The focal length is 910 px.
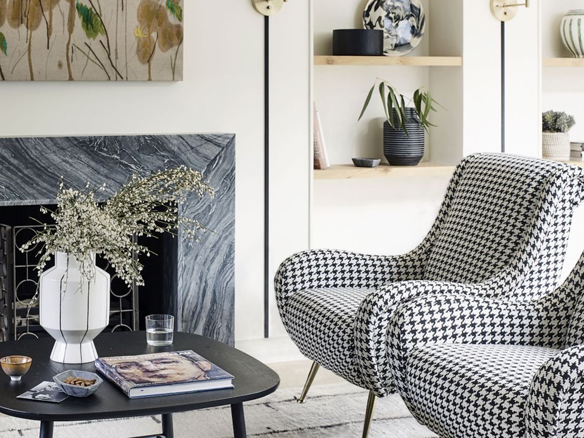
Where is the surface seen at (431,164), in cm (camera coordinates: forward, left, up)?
(434, -66, 26)

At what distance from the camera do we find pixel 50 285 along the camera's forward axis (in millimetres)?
2353

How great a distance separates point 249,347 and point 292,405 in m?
0.67

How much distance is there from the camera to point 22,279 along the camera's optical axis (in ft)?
12.5

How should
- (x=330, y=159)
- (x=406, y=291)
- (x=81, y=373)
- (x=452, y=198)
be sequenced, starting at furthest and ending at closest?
(x=330, y=159)
(x=452, y=198)
(x=406, y=291)
(x=81, y=373)

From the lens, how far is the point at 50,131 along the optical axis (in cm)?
356

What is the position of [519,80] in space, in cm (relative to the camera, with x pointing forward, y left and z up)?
(430, -107, 65)

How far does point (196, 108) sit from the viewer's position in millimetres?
3740

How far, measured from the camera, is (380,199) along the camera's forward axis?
443 cm

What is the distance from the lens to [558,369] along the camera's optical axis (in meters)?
1.93

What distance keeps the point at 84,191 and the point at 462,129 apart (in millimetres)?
1778

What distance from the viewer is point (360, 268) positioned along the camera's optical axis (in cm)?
333

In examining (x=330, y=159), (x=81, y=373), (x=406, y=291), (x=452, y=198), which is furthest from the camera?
(x=330, y=159)

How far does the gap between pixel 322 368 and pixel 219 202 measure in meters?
0.82

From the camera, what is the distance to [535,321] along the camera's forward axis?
265 cm

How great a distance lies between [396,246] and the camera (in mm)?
4473

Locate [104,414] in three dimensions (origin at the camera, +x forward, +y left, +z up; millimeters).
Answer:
(1995, 409, -426)

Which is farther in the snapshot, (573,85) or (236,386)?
(573,85)

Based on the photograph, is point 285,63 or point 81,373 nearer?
point 81,373

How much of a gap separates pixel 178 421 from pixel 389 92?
2.00 metres

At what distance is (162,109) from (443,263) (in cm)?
132

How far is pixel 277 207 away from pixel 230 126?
401 millimetres
